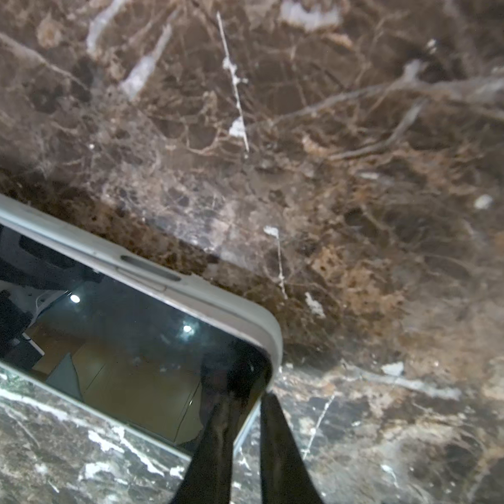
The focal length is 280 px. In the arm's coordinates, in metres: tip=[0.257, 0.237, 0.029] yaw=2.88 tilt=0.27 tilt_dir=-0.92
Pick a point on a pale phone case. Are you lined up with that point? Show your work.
Pale phone case: at (87, 244)
Spot straight below the gripper: (249, 388)
Error right in the image ≈ -0.053 m
Error up in the image ≈ 0.050 m
Image right, in the arm's axes = (cos(yaw), sin(yaw)) = (cos(2.88), sin(2.88)) = (-0.966, 0.259)
Image up, in the arm's axes = (-sin(yaw), cos(yaw)) = (-0.259, -0.966)
Move = error right × image right + error up × image up = -0.053 × (-0.966, 0.259) + 0.050 × (-0.259, -0.966) = (0.038, -0.062) m
Target = tip + move = (0.257, 0.237) + (0.038, -0.062) = (0.295, 0.175) m
Distance to move = √(0.038² + (-0.062)²) = 0.073 m
Lined up (within 0.02 m)? 0.073 ≥ 0.02, so no
